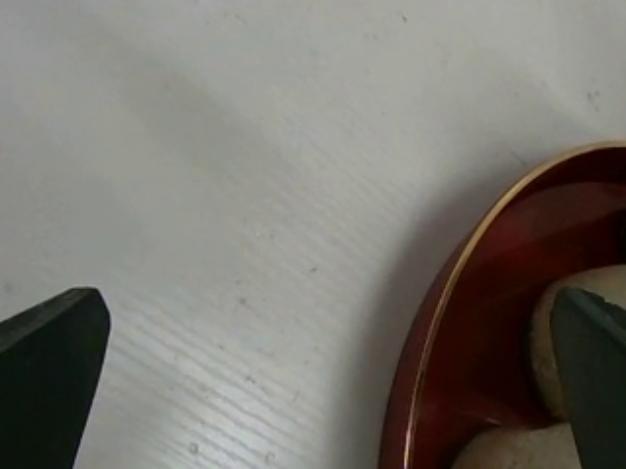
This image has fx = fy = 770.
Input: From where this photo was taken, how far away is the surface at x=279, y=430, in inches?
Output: 9.2 in
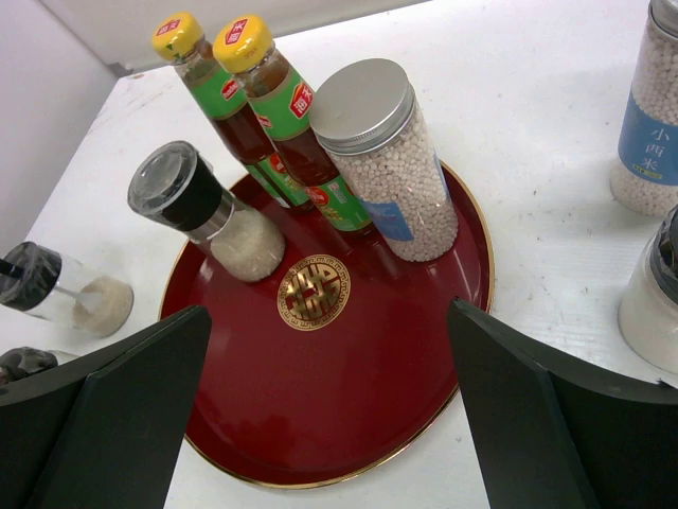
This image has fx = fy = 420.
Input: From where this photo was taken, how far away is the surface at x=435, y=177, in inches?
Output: 10.4 in
